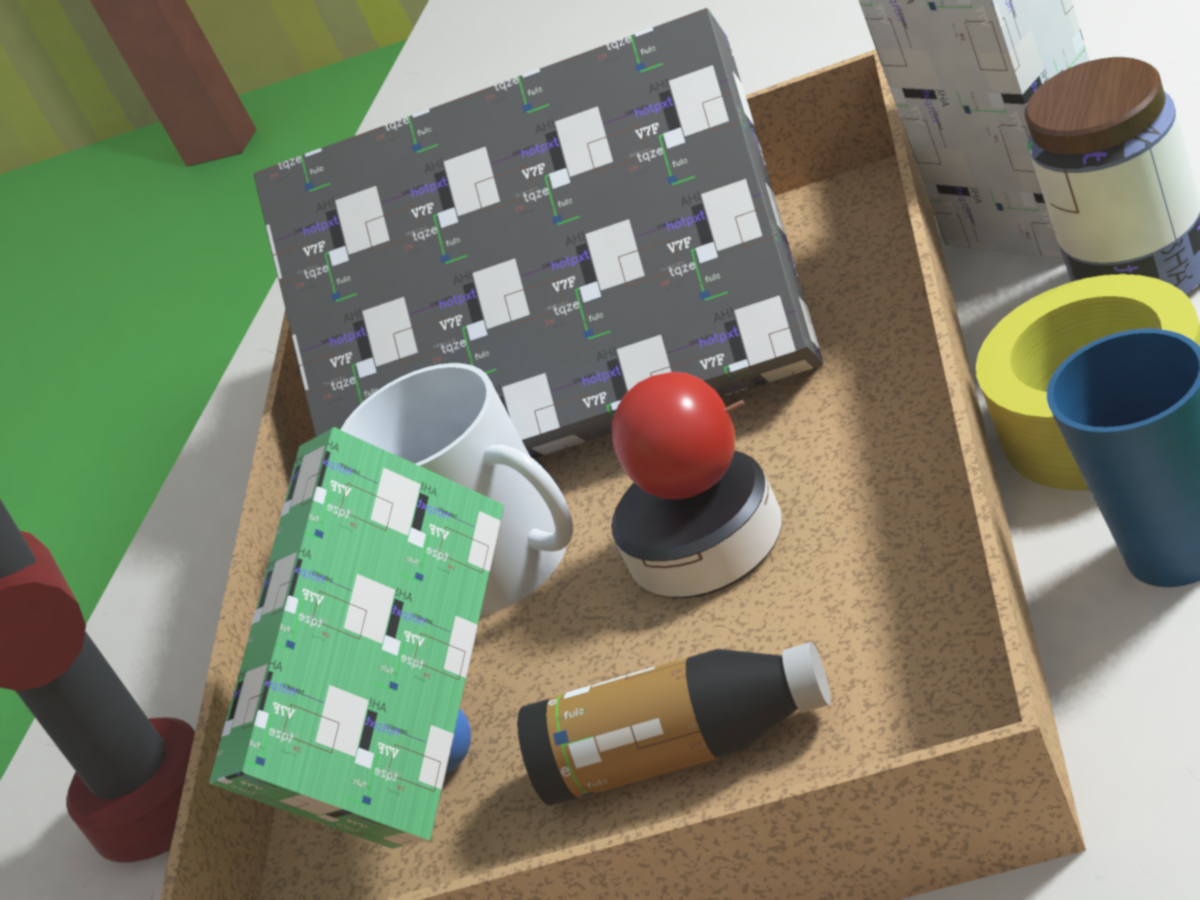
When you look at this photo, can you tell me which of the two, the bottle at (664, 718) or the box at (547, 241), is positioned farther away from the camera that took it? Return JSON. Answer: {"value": "box"}
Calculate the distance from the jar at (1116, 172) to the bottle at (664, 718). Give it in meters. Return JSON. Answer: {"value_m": 0.367}
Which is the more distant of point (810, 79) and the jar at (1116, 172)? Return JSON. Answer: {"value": "point (810, 79)"}
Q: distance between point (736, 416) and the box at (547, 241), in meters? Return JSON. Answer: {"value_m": 0.145}
